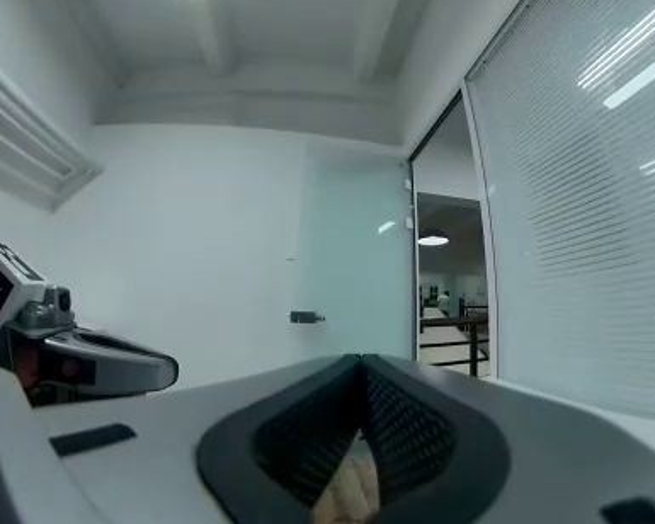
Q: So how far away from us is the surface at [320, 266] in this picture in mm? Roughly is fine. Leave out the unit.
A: 1776
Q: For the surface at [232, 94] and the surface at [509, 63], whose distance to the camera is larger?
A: surface at [232, 94]
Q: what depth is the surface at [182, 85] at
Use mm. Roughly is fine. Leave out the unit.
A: 2075
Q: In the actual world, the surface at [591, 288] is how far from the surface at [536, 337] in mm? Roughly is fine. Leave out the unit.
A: 270
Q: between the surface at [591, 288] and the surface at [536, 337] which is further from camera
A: surface at [536, 337]
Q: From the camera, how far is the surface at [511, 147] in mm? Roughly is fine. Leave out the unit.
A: 817
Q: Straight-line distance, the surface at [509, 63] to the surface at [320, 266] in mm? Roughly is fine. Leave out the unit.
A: 1588
